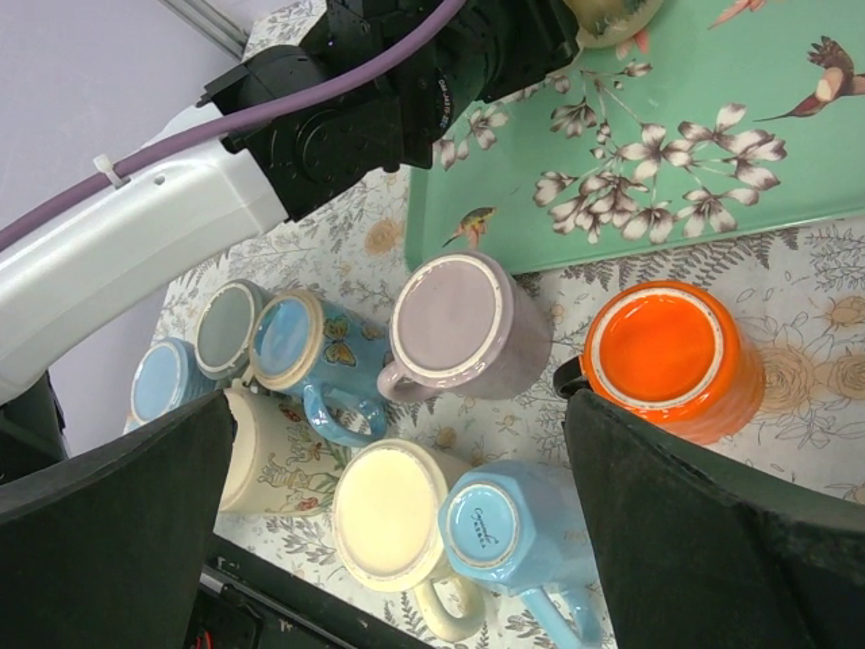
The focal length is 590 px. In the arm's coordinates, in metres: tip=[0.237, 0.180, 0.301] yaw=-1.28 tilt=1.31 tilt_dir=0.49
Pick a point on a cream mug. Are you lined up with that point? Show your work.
Cream mug: pixel (400, 476)
Where the gripper would land if it went straight down: (681, 495)
Gap right in the image: about -0.157 m
Gap up in the image: about 0.017 m
Image right, in the arm's axes = (cos(yaw), sin(yaw)) = (cos(-1.28), sin(-1.28)) = (0.287, -0.958)
Image up, in the arm's axes = (-sin(yaw), cos(yaw)) = (0.958, 0.287)
Move = gap right * image right + gap up * image up = -0.157 * (0.287, -0.958) + 0.017 * (0.958, 0.287) = (-0.029, 0.155) m
Goal = tip + move = (0.237, 0.180) + (-0.029, 0.155) = (0.208, 0.335) m
Distance to move = sqrt((-0.029)^2 + 0.155^2) = 0.158 m
Lined up (within 0.02 m)? 0.158 >= 0.02, so no
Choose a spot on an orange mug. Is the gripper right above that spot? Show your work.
Orange mug: pixel (671, 358)
Where the gripper would land if it went straight down: (681, 495)
Gap right in the image: about 0.025 m
Gap up in the image: about 0.065 m
Image right, in the arm's axes = (cos(yaw), sin(yaw)) = (cos(-1.28), sin(-1.28)) = (0.287, -0.958)
Image up, in the arm's axes = (-sin(yaw), cos(yaw)) = (0.958, 0.287)
Move = gap right * image right + gap up * image up = 0.025 * (0.287, -0.958) + 0.065 * (0.958, 0.287) = (0.069, -0.005) m
Goal = tip + move = (0.237, 0.180) + (0.069, -0.005) = (0.306, 0.175) m
Distance to move = sqrt(0.069^2 + (-0.005)^2) = 0.069 m
Lined up (within 0.02 m)? 0.069 >= 0.02, so no
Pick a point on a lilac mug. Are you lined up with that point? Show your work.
Lilac mug: pixel (472, 334)
Where the gripper would land if it went straight down: (681, 495)
Gap right in the image: about -0.096 m
Gap up in the image: about 0.106 m
Image right, in the arm's axes = (cos(yaw), sin(yaw)) = (cos(-1.28), sin(-1.28)) = (0.287, -0.958)
Image up, in the arm's axes = (-sin(yaw), cos(yaw)) = (0.958, 0.287)
Move = gap right * image right + gap up * image up = -0.096 * (0.287, -0.958) + 0.106 * (0.958, 0.287) = (0.074, 0.122) m
Goal = tip + move = (0.237, 0.180) + (0.074, 0.122) = (0.311, 0.302) m
Distance to move = sqrt(0.074^2 + 0.122^2) = 0.143 m
Lined up (within 0.02 m)? 0.143 >= 0.02, so no
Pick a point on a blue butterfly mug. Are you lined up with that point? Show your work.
Blue butterfly mug: pixel (320, 350)
Where the gripper would land if it went straight down: (681, 495)
Gap right in the image: about -0.215 m
Gap up in the image: about 0.113 m
Image right, in the arm's axes = (cos(yaw), sin(yaw)) = (cos(-1.28), sin(-1.28)) = (0.287, -0.958)
Image up, in the arm's axes = (-sin(yaw), cos(yaw)) = (0.958, 0.287)
Move = gap right * image right + gap up * image up = -0.215 * (0.287, -0.958) + 0.113 * (0.958, 0.287) = (0.047, 0.238) m
Goal = tip + move = (0.237, 0.180) + (0.047, 0.238) = (0.284, 0.418) m
Distance to move = sqrt(0.047^2 + 0.238^2) = 0.243 m
Lined up (within 0.02 m)? 0.243 >= 0.02, so no
